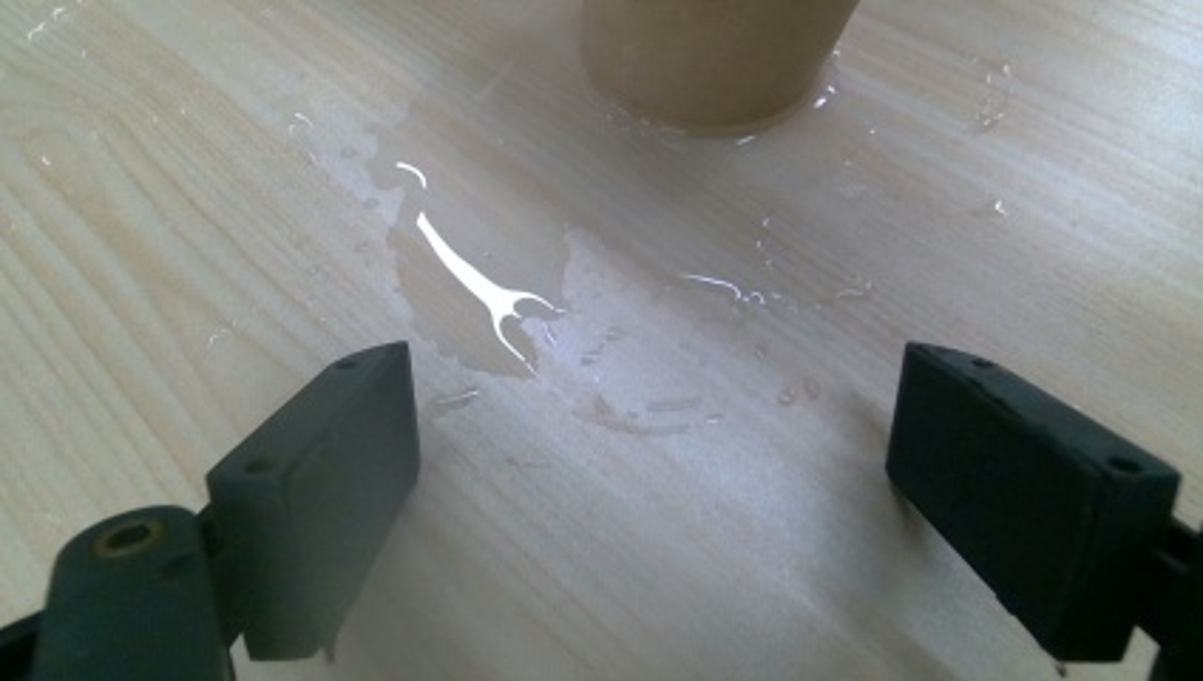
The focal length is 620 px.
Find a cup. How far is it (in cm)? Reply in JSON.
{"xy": [707, 63], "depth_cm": 11.5}
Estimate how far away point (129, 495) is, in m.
0.102
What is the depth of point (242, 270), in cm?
12.0
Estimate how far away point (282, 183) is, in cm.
12.9
